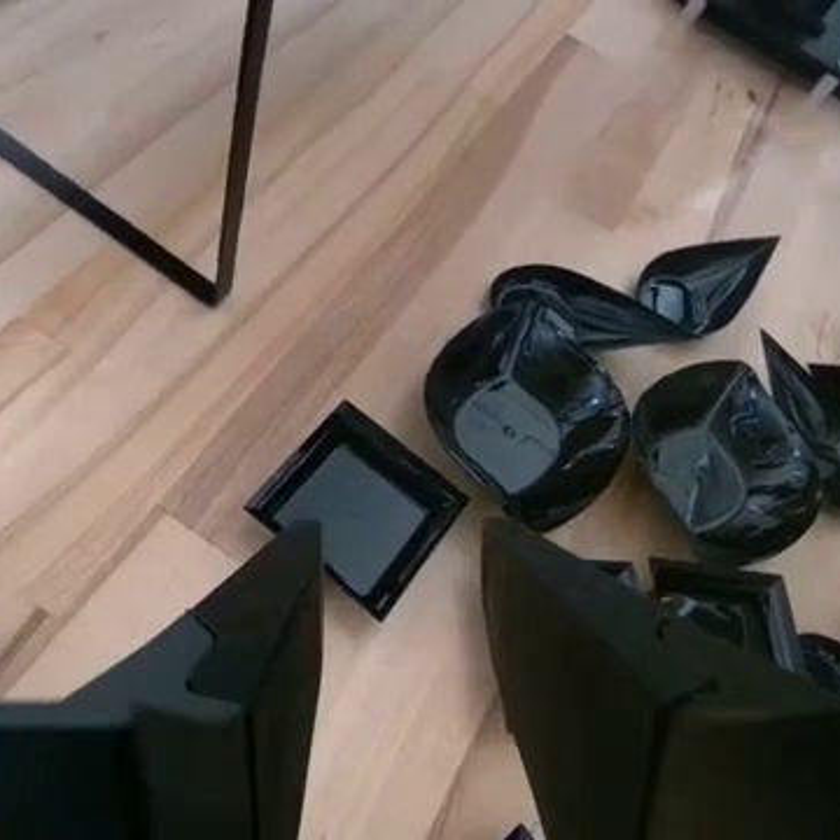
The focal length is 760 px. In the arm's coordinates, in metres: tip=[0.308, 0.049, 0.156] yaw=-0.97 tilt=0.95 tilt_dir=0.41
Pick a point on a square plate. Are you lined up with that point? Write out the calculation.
Square plate: at (358, 505)
Going straight down, the gripper lands at: (242, 756)
Error right in the image ≈ 0.036 m
Error up in the image ≈ 0.087 m
Image right, in the arm's axes = (cos(yaw), sin(yaw)) = (cos(-0.97), sin(-0.97)) = (0.565, -0.825)
Image up, in the arm's axes = (-sin(yaw), cos(yaw)) = (0.825, 0.565)
Move = error right · image right + error up · image up = 0.036 · (0.565, -0.825) + 0.087 · (0.825, 0.565) = (0.092, 0.019) m
Goal = tip + move = (0.308, 0.049) + (0.092, 0.019) = (0.400, 0.068) m
Distance to move = √(0.092² + 0.019²) = 0.094 m
Lined up (within 0.02 m)? 0.094 ≥ 0.02, so no
